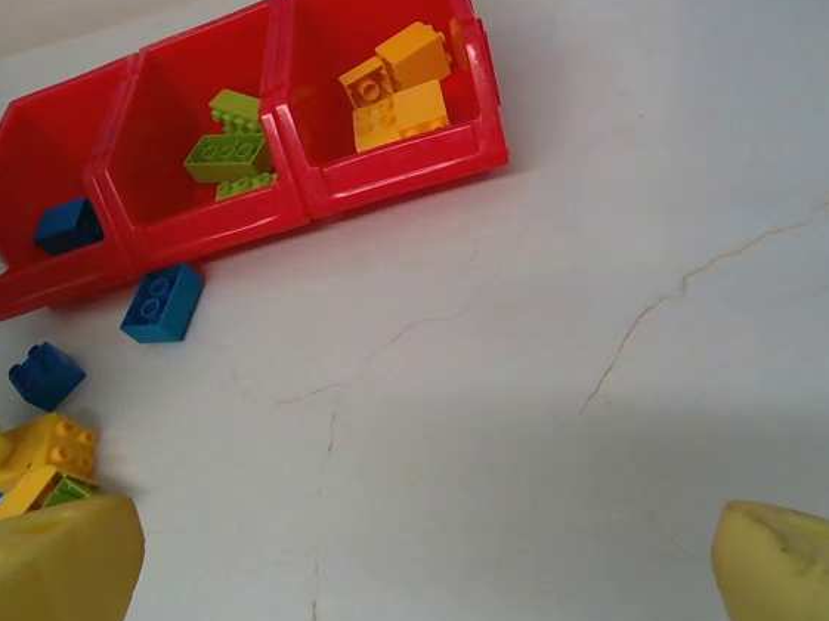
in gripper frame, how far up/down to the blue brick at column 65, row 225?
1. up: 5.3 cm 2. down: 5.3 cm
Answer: 2
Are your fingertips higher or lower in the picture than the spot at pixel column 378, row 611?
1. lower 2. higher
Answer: 2
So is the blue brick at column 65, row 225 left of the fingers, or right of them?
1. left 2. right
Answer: 1
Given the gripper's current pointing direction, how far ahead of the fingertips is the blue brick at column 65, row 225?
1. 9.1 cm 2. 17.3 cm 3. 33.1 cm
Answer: 3
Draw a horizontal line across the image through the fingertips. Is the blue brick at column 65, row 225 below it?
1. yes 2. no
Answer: 2
